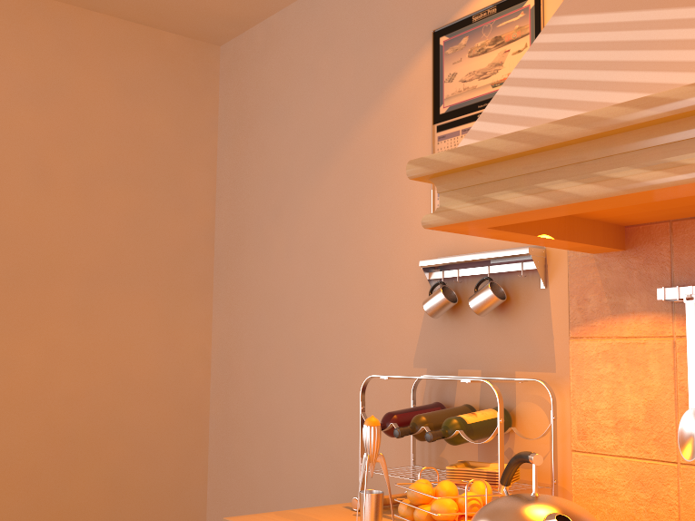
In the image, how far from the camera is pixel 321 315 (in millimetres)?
2879

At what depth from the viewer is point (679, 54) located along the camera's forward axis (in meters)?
1.23

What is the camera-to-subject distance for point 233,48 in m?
3.55

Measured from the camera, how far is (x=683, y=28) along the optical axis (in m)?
1.26

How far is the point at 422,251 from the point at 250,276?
3.30 ft

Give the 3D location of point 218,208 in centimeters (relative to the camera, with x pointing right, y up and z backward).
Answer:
(-57, 23, -353)

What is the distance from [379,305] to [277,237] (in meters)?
0.67

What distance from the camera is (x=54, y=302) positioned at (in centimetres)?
307

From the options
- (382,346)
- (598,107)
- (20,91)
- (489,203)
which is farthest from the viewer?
(20,91)

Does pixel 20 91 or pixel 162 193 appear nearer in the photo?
pixel 20 91

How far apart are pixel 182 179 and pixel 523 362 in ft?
6.12

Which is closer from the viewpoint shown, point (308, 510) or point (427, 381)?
point (308, 510)

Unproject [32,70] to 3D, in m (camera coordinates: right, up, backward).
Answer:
(-1.22, 0.74, -3.09)

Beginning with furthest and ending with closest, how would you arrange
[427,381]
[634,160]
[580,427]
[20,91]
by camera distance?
[20,91], [427,381], [580,427], [634,160]

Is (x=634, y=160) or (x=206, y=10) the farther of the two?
(x=206, y=10)

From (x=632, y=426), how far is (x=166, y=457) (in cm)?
212

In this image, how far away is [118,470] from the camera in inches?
125

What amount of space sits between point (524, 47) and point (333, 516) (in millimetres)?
1385

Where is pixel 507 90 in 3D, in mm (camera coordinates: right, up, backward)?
(297, 317, -1516)

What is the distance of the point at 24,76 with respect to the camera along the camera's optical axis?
10.1ft

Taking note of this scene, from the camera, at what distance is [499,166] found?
1.40m

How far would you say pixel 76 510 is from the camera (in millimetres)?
3048

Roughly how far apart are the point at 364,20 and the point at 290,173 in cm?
64
